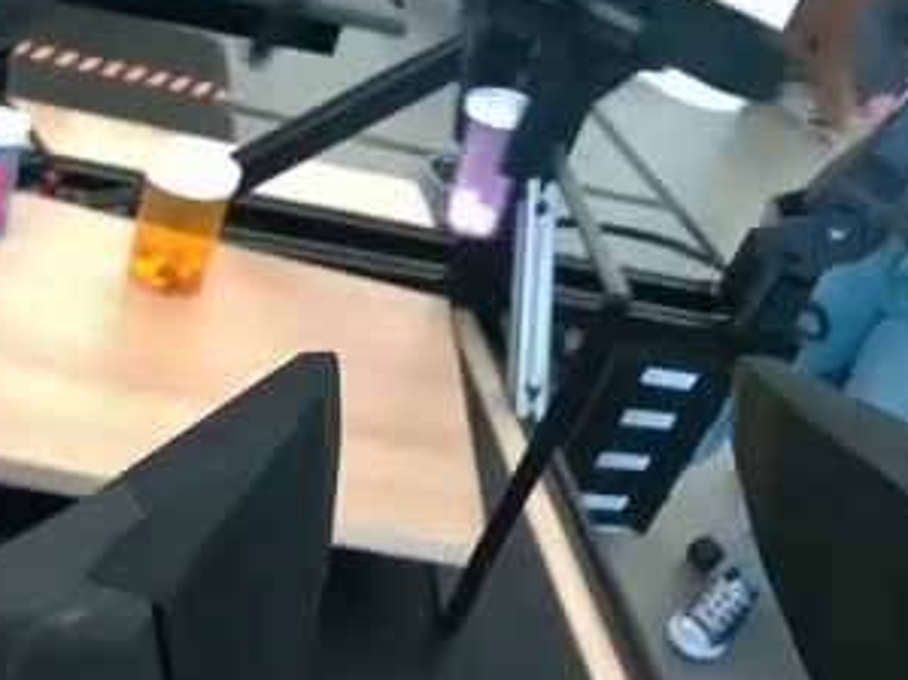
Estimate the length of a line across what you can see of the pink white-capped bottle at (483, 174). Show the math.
True span ~ 6.6 cm
Edges: (472, 236), (498, 90)
Span in pixels = sqrt((498 - 472)**2 + (236 - 90)**2) = 148 px
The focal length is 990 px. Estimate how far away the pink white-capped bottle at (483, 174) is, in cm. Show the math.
Distance = focal length * true span / span in pixels = 990 * 6.6 / 148 = 44.1 cm
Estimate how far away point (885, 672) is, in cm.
7.6
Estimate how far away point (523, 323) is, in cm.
58.7
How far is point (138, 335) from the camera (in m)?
0.450
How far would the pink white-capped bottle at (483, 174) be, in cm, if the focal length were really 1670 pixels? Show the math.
Distance = focal length * true span / span in pixels = 1670 * 6.6 / 148 = 74.5 cm
